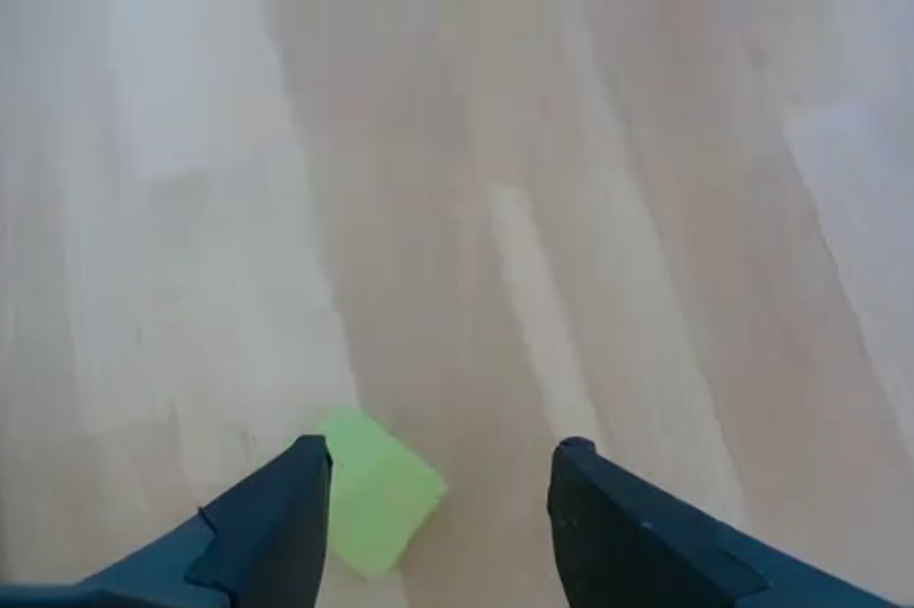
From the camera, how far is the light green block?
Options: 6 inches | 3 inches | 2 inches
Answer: 6 inches
